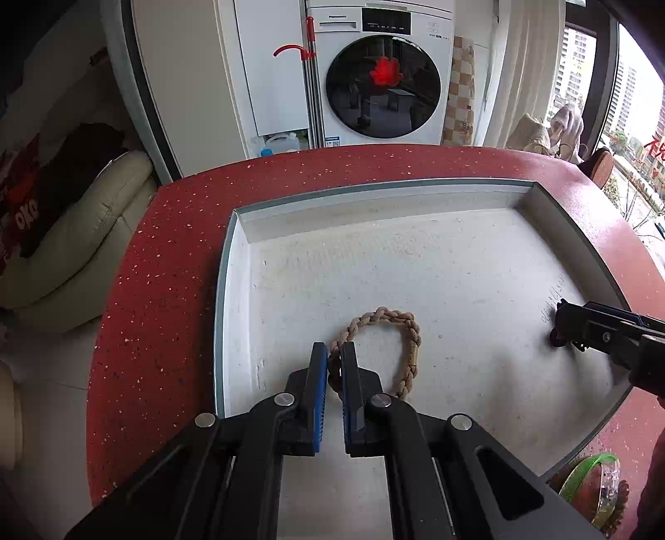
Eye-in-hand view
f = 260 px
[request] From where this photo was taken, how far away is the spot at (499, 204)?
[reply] About 20.8 cm from the camera.
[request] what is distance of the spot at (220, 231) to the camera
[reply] Its depth is about 21.7 cm.
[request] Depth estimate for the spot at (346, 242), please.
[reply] The camera is 19.1 cm from the spot at (346, 242).
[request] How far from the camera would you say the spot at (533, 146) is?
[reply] Approximately 52.8 cm.
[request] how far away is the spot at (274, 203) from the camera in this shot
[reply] Around 17.6 cm.
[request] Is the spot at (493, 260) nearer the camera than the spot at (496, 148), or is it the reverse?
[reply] The closer one is the spot at (493, 260).
